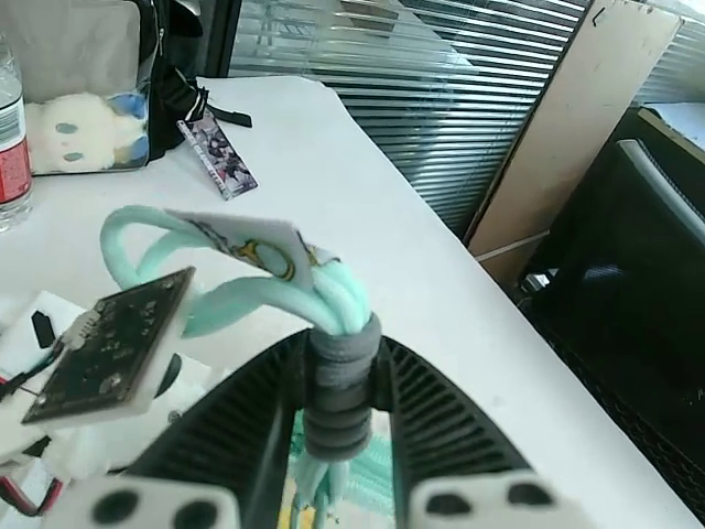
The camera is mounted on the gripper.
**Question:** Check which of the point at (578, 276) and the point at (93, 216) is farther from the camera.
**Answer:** point at (578, 276)

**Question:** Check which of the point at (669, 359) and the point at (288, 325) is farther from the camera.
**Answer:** point at (669, 359)

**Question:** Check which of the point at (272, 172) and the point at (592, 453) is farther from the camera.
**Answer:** point at (272, 172)

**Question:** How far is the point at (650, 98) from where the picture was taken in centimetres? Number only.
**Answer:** 139.6

